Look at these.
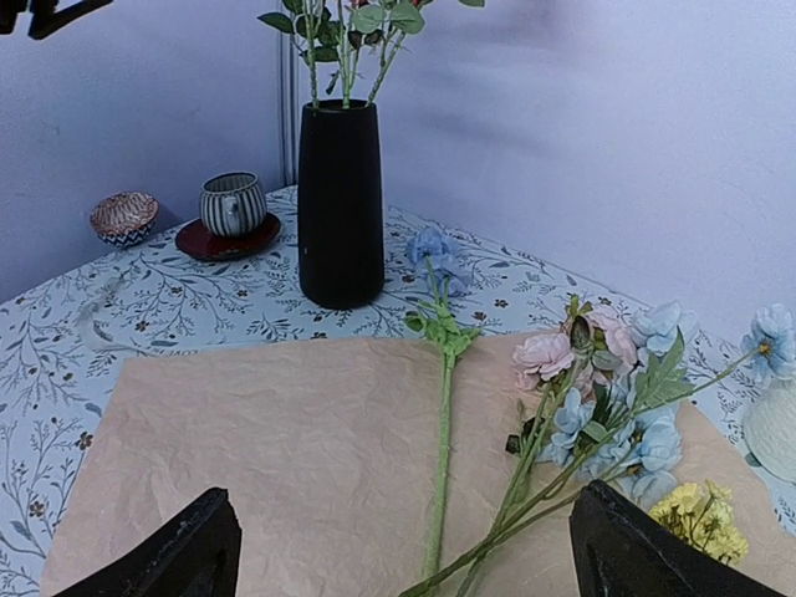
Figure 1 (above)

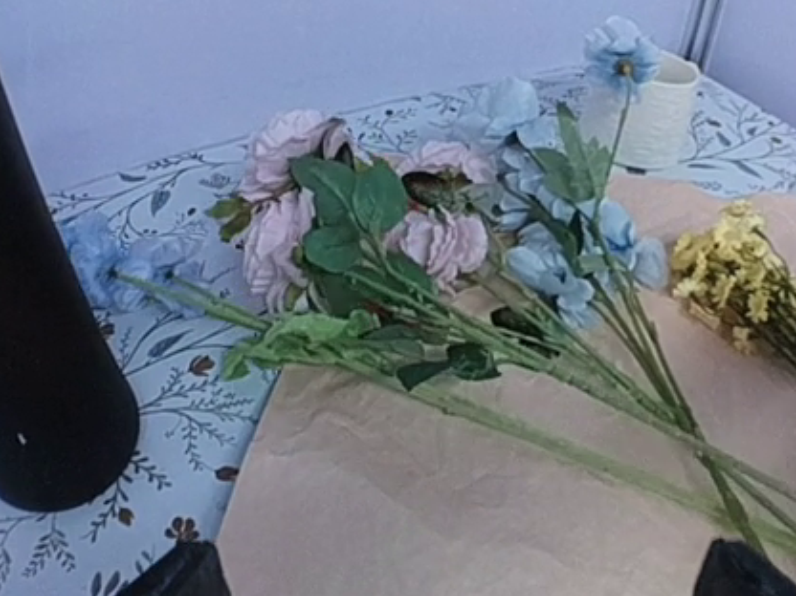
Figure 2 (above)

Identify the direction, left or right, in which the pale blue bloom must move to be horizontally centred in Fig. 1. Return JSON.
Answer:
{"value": "left"}
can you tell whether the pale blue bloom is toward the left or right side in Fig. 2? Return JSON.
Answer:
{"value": "right"}
